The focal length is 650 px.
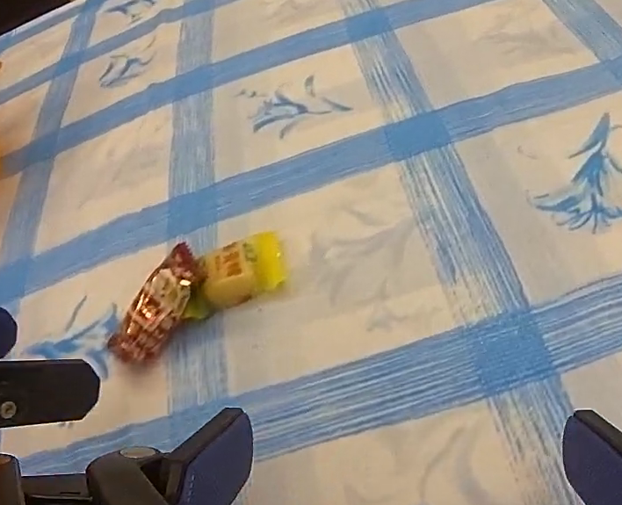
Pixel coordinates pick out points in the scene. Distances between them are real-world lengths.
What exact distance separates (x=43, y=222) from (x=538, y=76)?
27.4 centimetres

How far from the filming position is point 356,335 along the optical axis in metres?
0.235

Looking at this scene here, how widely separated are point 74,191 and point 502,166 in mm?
234

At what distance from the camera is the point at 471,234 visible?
0.248m

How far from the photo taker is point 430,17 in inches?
14.30

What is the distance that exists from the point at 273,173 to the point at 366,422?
0.139 m

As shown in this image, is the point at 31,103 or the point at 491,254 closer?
the point at 491,254

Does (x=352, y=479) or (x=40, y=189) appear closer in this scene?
(x=352, y=479)

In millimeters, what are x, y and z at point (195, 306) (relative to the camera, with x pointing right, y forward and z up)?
(-46, 258, -21)

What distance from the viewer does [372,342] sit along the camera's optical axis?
23.0 cm

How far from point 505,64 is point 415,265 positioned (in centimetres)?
13.2

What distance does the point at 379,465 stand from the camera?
199 mm

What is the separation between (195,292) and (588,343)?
0.149m

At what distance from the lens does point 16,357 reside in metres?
0.285

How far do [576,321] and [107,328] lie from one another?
0.629 ft

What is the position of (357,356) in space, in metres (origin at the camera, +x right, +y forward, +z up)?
(0.016, 0.229, -0.036)

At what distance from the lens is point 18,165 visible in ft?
1.324

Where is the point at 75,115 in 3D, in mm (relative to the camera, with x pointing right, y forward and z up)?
(-162, 421, 92)

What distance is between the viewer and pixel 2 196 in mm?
385

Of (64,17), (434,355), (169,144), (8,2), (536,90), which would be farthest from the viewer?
(8,2)

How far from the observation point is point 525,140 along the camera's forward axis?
271mm

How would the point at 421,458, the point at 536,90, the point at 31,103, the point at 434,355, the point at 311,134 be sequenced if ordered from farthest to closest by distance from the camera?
the point at 31,103, the point at 311,134, the point at 536,90, the point at 434,355, the point at 421,458

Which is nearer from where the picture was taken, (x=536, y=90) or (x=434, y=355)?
(x=434, y=355)
